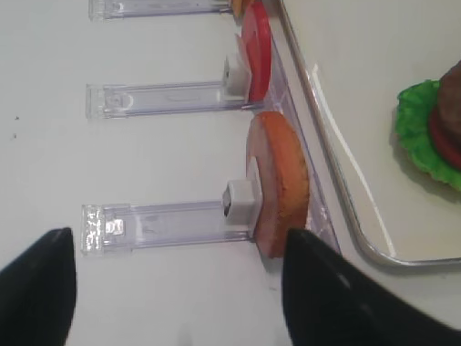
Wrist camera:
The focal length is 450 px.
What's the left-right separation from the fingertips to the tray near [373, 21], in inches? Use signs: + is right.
7.9
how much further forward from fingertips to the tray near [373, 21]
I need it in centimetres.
35.9
